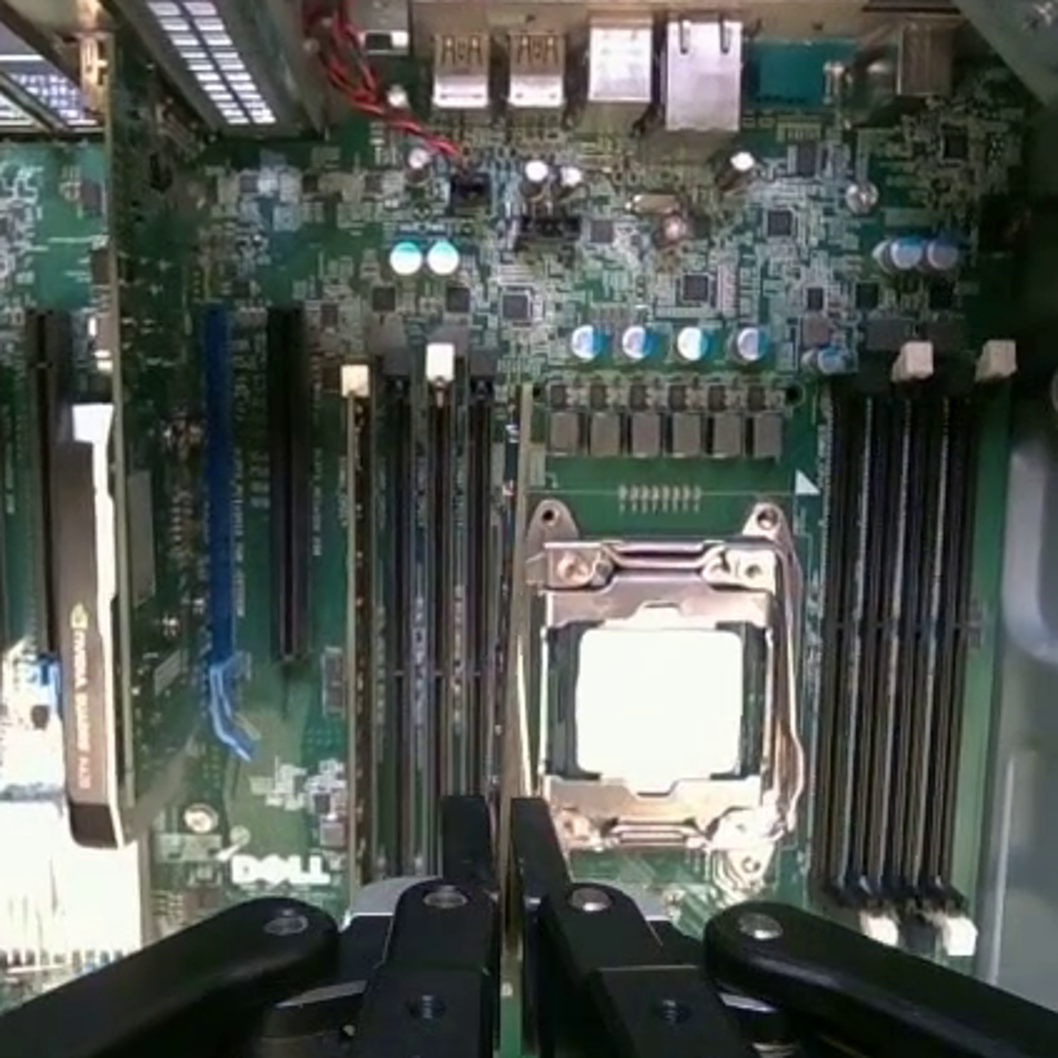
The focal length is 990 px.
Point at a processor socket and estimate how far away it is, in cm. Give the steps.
Position in the image: (659, 666)
Edges: (661, 845), (664, 540)
Span in pixels = sqrt((664 - 661)^2 + (845 - 540)^2) = 305 px
Real span ≈ 8.1 cm
Depth = focal length * real span / span in pixels = 990 * 8.1 / 305 = 26.3 cm
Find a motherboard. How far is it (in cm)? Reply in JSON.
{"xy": [268, 496], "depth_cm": 25.7}
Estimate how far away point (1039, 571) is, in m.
0.247
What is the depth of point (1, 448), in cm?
25.5
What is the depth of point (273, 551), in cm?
25.6
